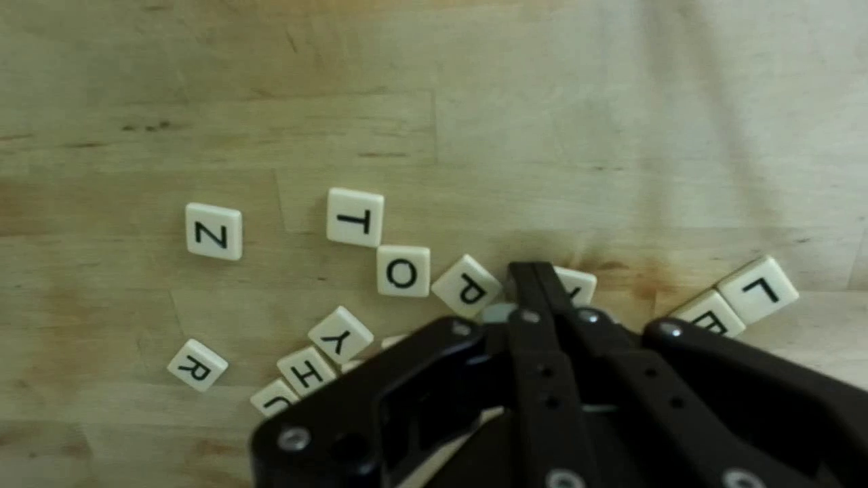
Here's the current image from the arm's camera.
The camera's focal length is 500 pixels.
The lettered tile located at column 215, row 238 stays where it is. Does the partly hidden tile located at column 342, row 336 need to move up or down in the image to get there? up
Is the partly hidden tile located at column 342, row 336 too wide relative to a 3.3 centimetres gripper opening? Answer yes or no. no
Does the lettered tile located at column 215, row 238 measure narrower than 4 centimetres? Answer yes or no. yes
Would moving the lettered tile located at column 215, row 238 left or right bring it to the horizontal centre of the image? right
